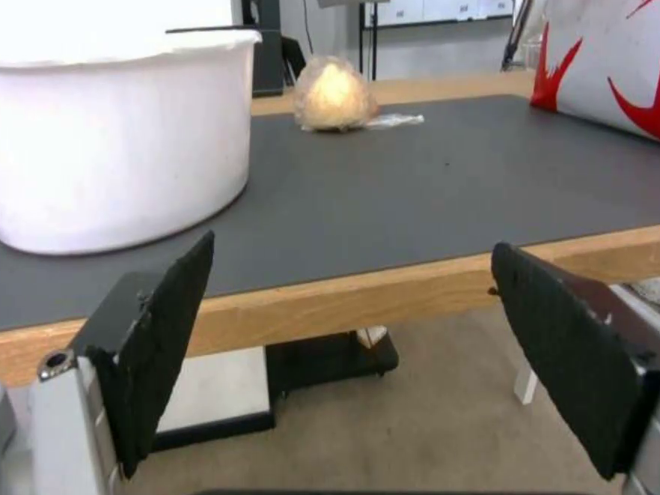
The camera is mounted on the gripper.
Query: The red-and-white takeout bag @ [623, 58]: more than 20 centimeters from the lens or not?
Result: yes
Query: The tan wrapped ball @ [333, 96]: more than 20 centimeters from the lens or not?
Result: yes
Query: Pixel [483, 363]: more than 80 centimeters from the lens or not?
Result: yes
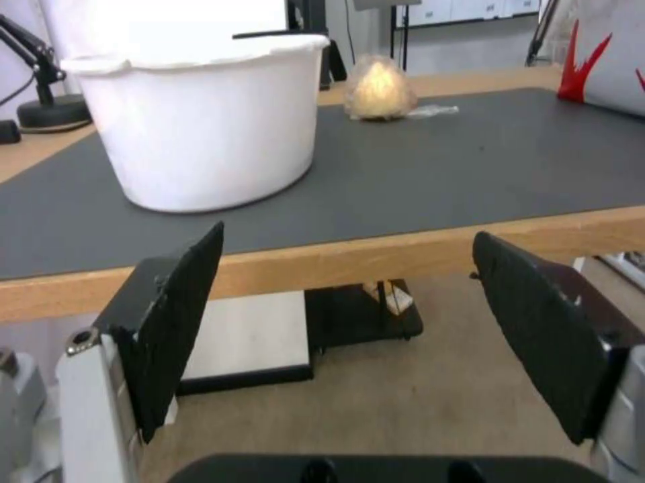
Query: The bowl @ [201, 121]: more than 20 centimeters from the lens or not?
Result: yes
Query: Pixel [555, 135]: more than 50 centimeters from the lens or not?
Result: no
Query: Pixel [269, 222]: more than 10 centimeters from the lens or not?
Result: yes
